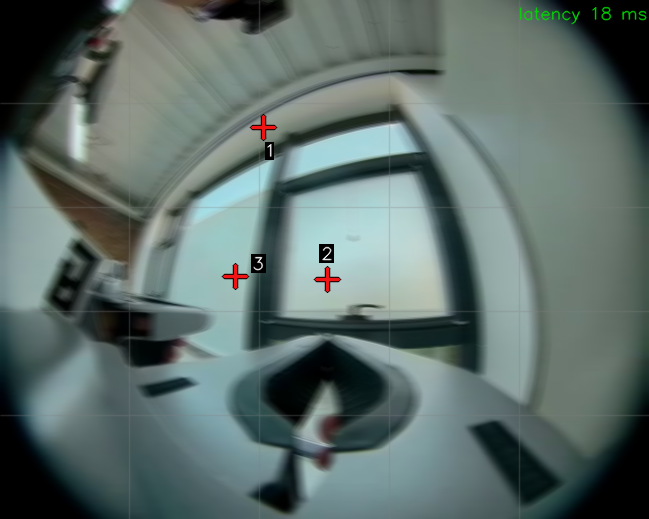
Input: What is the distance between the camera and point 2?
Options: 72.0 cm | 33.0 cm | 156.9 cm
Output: 72.0 cm
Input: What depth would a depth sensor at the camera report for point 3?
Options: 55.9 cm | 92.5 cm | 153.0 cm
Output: 92.5 cm
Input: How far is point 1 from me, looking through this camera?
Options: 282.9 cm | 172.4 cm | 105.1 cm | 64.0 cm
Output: 105.1 cm
